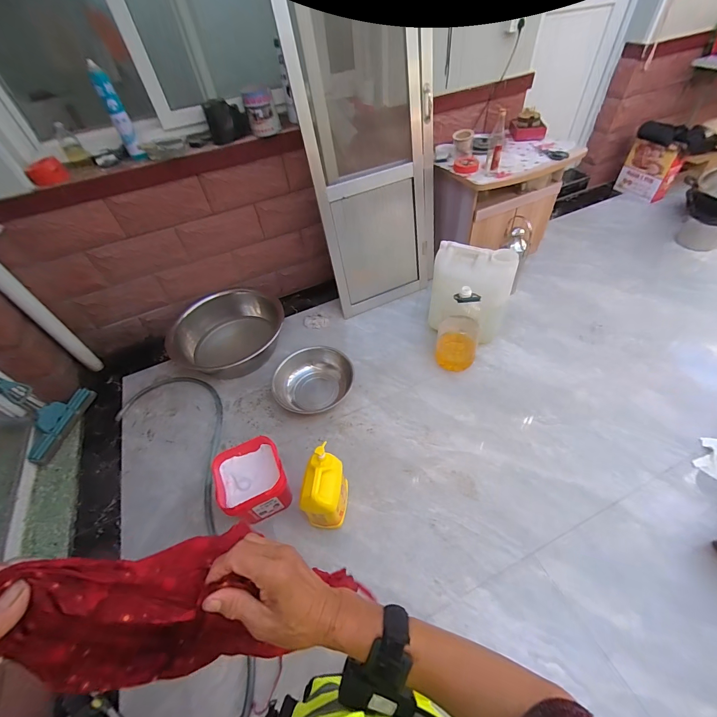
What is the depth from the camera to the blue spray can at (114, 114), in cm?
134.6
